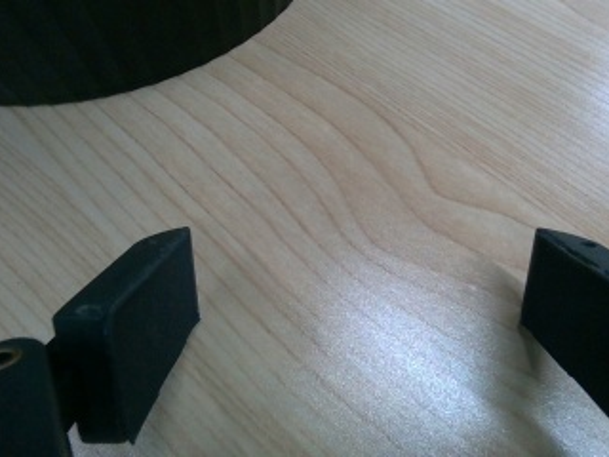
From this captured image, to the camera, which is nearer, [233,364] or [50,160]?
[233,364]

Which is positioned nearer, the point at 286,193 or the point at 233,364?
the point at 233,364

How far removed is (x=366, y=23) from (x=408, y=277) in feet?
0.330

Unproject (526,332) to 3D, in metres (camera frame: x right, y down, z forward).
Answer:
(0.054, 0.025, 0.098)

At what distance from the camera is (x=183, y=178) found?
0.123 m

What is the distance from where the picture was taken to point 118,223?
0.384ft

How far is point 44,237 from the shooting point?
0.116 metres

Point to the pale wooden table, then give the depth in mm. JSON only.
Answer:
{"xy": [415, 153], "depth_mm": 124}

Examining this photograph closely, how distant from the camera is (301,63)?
14.4 cm

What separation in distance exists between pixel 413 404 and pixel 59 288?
0.092 m

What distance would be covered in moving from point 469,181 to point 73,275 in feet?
0.367

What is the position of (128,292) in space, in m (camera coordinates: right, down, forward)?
(-0.028, 0.010, 0.066)

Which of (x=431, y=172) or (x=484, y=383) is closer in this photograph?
(x=484, y=383)

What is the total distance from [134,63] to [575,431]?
15.4 cm

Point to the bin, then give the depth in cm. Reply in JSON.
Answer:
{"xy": [82, 42], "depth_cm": 11.9}

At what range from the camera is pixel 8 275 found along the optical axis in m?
0.112

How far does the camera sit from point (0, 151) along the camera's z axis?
5.15 inches

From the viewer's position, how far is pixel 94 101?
0.139 meters

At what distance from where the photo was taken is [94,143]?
0.131m
